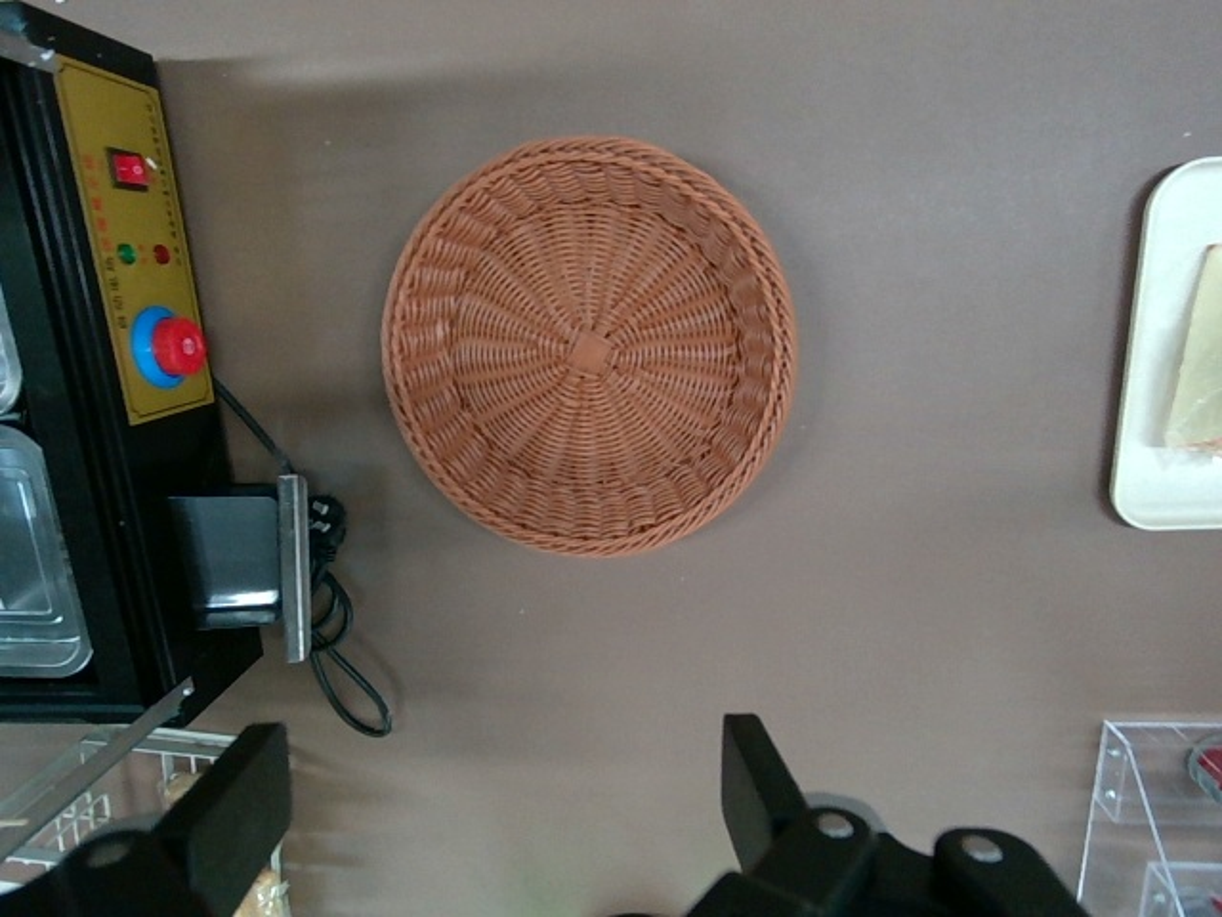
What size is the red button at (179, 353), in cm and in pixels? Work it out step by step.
Physical size ≈ 4.1 cm
Opposite edges: (179, 318), (179, 375)
Size in pixels = 375 - 318 = 57 px
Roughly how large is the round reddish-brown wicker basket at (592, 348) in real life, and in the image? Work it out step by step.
Physical size ≈ 28.8 cm
Opposite edges: (589, 138), (589, 554)
Size in pixels = 554 - 138 = 416 px
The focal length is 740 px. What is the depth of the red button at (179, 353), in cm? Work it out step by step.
Depth = focal length · physical size / size in pixels = 740 · 4.1 / 57 = 53.2 cm
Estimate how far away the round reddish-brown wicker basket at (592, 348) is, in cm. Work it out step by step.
Depth = focal length · physical size / size in pixels = 740 · 28.8 / 416 = 51.2 cm
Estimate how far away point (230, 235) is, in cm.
57.2
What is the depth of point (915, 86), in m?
0.50
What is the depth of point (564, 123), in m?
0.53
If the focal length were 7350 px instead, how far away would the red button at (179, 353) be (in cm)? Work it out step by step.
Depth = focal length · physical size / size in pixels = 7350 · 4.1 / 57 = 528.7 cm
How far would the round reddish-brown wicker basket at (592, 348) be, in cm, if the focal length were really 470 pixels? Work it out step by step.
Depth = focal length · physical size / size in pixels = 470 · 28.8 / 416 = 32.5 cm
